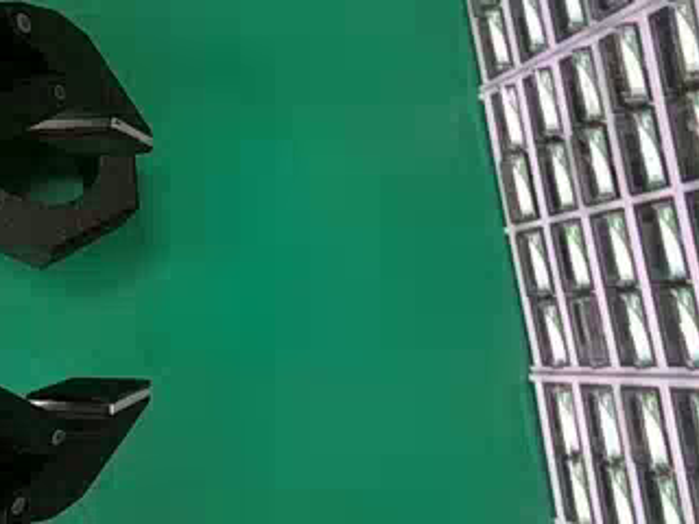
**Question:** How far back from the lens is the surface at (x=610, y=247)? Use cm. Reply in plain English.
**Answer:** The depth of the surface at (x=610, y=247) is 45.1 cm.

**Question:** How far back from the lens is the surface at (x=684, y=247)? Use cm. Reply in plain English.
**Answer:** The depth of the surface at (x=684, y=247) is 40.3 cm.

**Question:** How far back from the lens is the surface at (x=658, y=450)? Use cm. Reply in plain English.
**Answer:** The depth of the surface at (x=658, y=450) is 42.6 cm.

**Question:** How far back from the lens is the surface at (x=486, y=158)? Use cm. Reply in plain English.
**Answer:** The depth of the surface at (x=486, y=158) is 54.2 cm.

